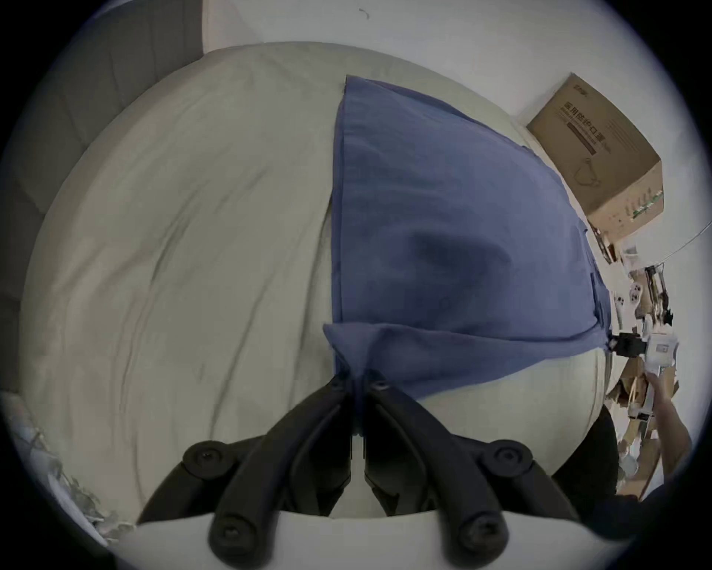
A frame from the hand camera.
From the camera's point of view, how much farther is point (319, 120) than point (513, 363)? In cm, please.
Answer:
4.4 cm
Depth to point (420, 231), please. In cm, please.
Answer:
14.8 cm
depth from camera for point (220, 369)
In cm, please.
Answer:
10.1 cm
Along the viewing direction, how far away is point (386, 313)? In cm, please.
Answer:
12.8 cm
Point (380, 289): less than 20 cm from camera?
Answer:
Yes
Taking depth into account, what's the distance between point (289, 309) and point (420, 231)? In cm, please.
Answer:
10.6 cm
